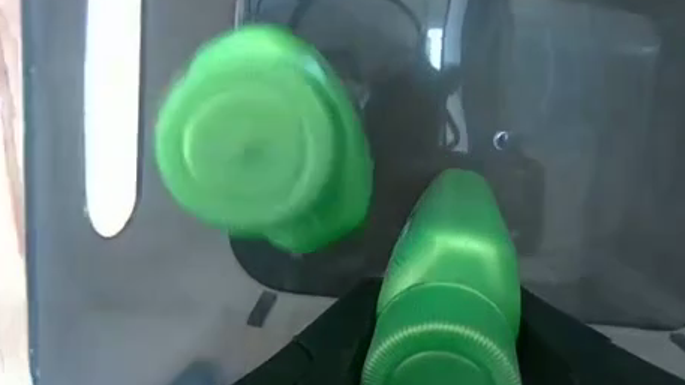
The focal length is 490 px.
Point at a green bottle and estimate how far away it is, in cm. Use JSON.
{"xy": [439, 373], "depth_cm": 6.4}
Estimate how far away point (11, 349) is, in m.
0.164
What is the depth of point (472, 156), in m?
0.158
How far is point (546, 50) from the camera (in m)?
0.153
